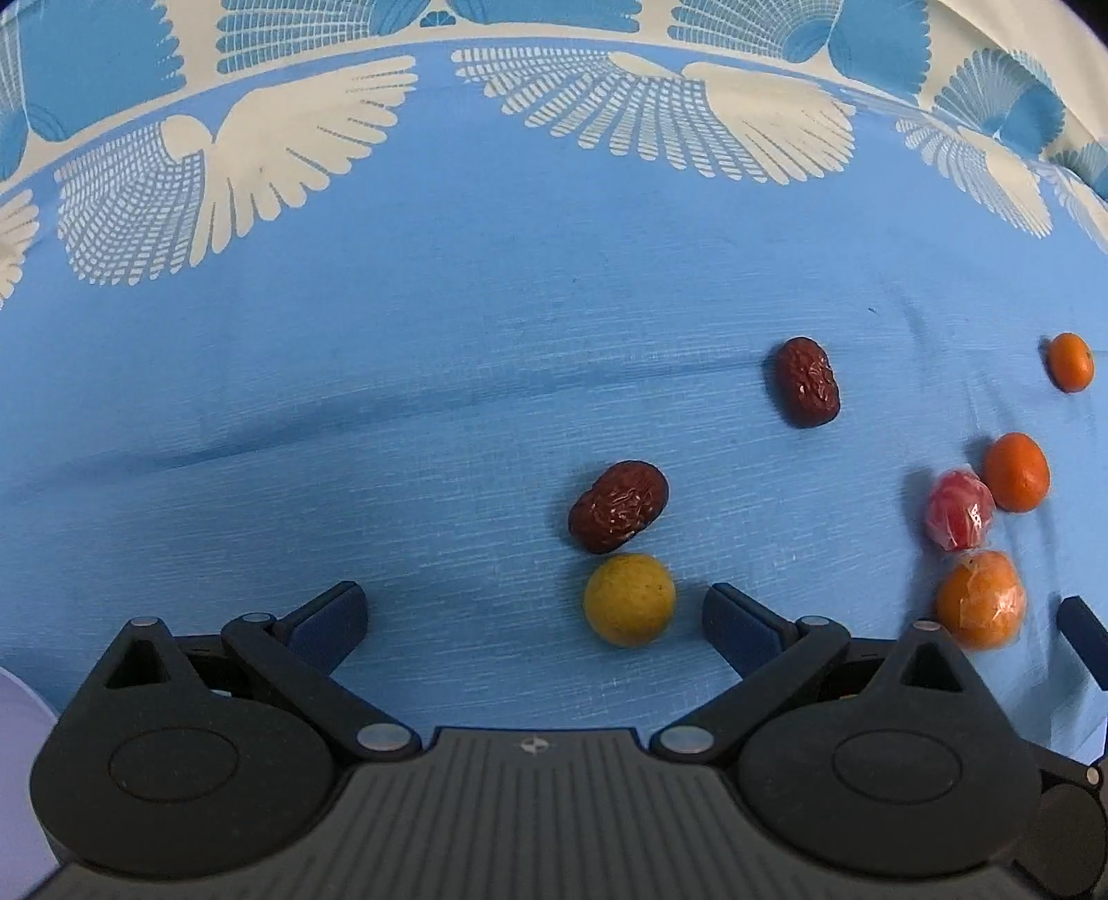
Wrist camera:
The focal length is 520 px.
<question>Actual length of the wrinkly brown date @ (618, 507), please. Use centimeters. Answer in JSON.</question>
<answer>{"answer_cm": 3.3}</answer>
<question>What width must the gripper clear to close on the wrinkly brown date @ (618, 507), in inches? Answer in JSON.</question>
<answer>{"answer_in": 0.8}</answer>
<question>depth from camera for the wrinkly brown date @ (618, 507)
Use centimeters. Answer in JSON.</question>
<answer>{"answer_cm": 14.8}</answer>
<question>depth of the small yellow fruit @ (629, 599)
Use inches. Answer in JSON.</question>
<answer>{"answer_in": 5.4}</answer>
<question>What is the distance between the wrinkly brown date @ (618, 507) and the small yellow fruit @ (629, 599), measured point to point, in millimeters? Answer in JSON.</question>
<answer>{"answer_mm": 27}</answer>
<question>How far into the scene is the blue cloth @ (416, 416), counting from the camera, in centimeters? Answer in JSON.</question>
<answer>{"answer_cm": 17.0}</answer>
